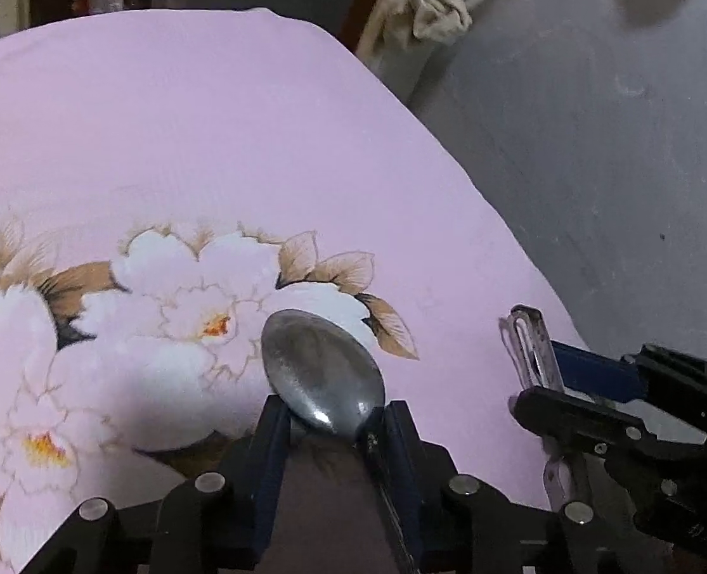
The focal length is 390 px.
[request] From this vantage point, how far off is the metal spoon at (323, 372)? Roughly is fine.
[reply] 12 centimeters.
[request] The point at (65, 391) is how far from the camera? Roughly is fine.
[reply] 9 centimeters.
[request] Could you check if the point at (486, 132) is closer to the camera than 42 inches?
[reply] Yes.
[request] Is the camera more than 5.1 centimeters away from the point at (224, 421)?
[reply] Yes.
